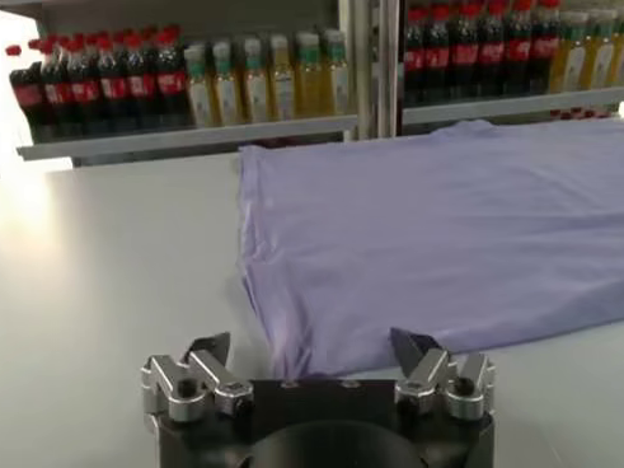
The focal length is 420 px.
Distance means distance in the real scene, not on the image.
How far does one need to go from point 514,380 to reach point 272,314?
139 millimetres

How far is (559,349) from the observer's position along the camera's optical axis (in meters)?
0.236

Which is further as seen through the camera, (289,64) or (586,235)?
(289,64)

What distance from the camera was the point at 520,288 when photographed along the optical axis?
0.924 feet

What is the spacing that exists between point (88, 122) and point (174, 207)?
0.796 m

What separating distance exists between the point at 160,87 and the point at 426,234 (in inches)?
35.56

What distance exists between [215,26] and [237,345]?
4.199 feet

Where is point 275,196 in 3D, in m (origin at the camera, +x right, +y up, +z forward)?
(-0.040, 0.039, 0.443)

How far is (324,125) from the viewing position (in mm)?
1100

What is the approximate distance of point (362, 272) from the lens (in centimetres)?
31.2

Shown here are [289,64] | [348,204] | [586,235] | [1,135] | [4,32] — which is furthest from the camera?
[1,135]

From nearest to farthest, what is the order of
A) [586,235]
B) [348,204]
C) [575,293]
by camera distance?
[575,293]
[586,235]
[348,204]

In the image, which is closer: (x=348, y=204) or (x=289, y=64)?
(x=348, y=204)

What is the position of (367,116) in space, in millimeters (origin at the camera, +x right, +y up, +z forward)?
(145, 309, 1120)

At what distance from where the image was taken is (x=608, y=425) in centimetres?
19.2

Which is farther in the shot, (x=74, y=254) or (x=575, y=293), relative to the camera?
(x=74, y=254)

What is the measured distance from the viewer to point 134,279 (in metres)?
0.315

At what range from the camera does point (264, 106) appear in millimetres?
1083

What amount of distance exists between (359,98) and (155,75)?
1.705ft

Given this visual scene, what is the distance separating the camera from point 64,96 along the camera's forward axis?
100.5cm

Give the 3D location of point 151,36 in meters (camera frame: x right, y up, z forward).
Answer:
(-0.421, 0.518, 1.079)

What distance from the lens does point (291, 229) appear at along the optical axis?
37.5cm

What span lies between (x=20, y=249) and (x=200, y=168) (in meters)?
0.232
